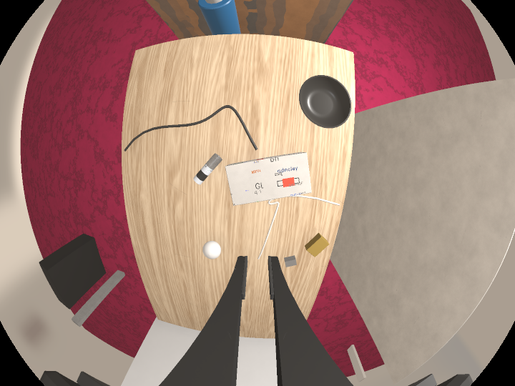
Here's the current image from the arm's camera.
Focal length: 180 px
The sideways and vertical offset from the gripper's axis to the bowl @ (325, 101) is fourteen centimetres to the right and thirteen centimetres up.
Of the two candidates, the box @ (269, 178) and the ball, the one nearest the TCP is the box.
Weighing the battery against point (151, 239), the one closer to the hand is the battery.
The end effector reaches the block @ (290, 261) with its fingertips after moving eight centimetres to the right, twenty-two centimetres down and twenty-four centimetres forward.
